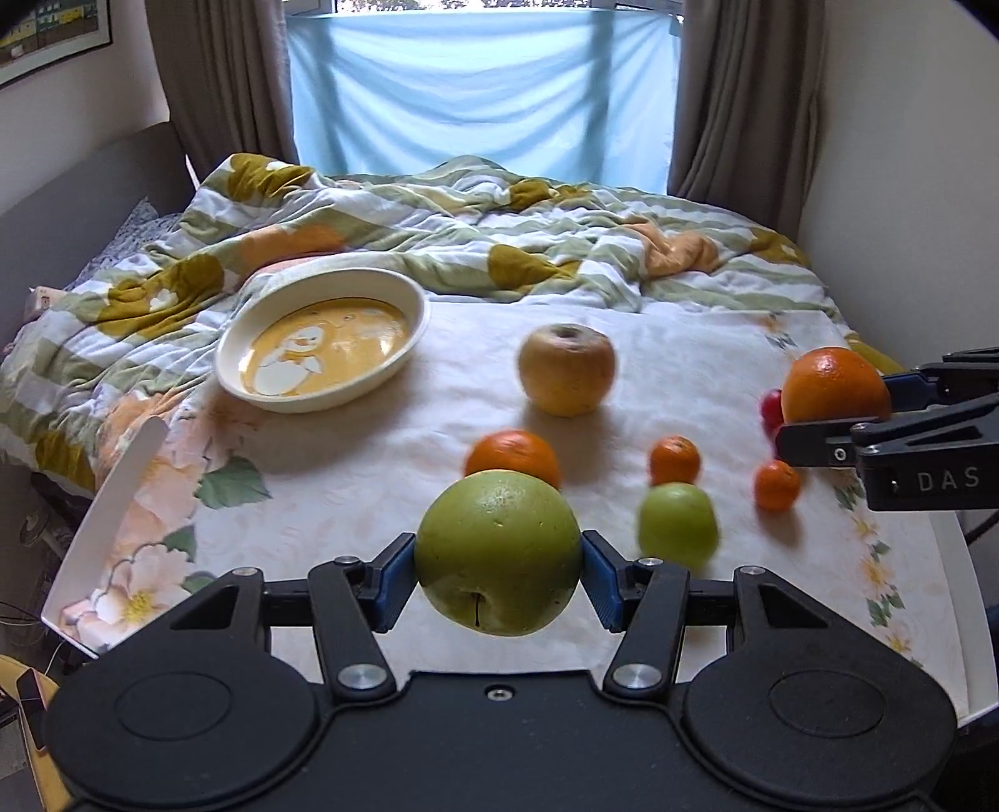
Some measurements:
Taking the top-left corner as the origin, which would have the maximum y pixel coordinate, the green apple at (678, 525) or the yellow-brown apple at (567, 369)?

the green apple

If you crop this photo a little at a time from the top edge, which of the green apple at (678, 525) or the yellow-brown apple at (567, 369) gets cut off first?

the yellow-brown apple

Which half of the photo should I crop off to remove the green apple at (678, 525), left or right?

right

